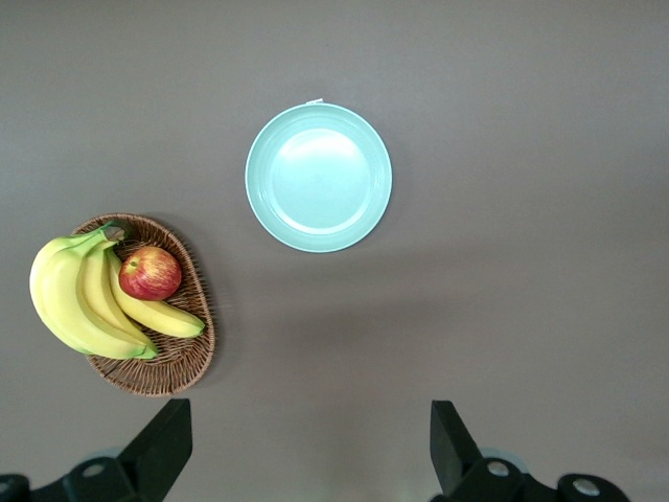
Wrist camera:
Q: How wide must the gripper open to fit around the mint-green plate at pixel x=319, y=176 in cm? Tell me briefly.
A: I'd put it at 20 cm.
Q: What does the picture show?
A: A gray surface with a mint-green plate and a wicker basket holding bananas and an apple, with two black gripper fingers at the bottom edge.
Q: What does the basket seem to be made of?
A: It seems to be made of woven wicker.
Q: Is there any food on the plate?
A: No, the plate is empty.
